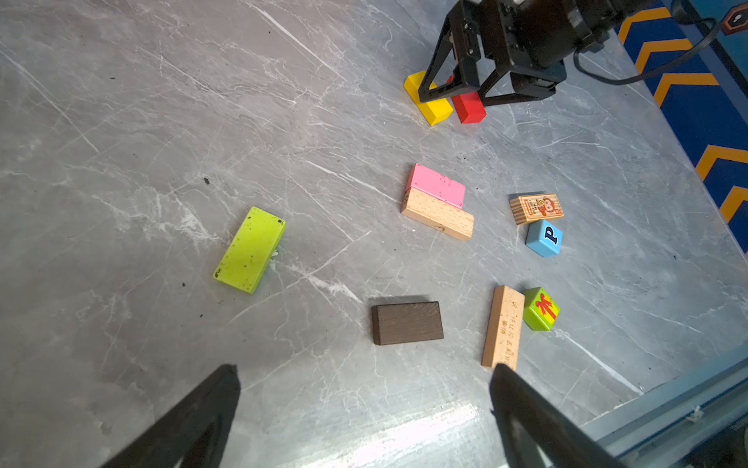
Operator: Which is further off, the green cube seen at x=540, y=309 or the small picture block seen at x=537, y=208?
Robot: The small picture block, I'd say.
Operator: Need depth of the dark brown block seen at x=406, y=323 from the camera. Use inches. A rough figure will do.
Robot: About 9 inches.
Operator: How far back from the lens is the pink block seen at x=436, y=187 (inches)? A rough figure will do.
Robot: The depth is 11 inches.
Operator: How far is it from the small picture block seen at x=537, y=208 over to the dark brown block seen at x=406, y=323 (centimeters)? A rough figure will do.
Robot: That's roughly 21 centimeters.
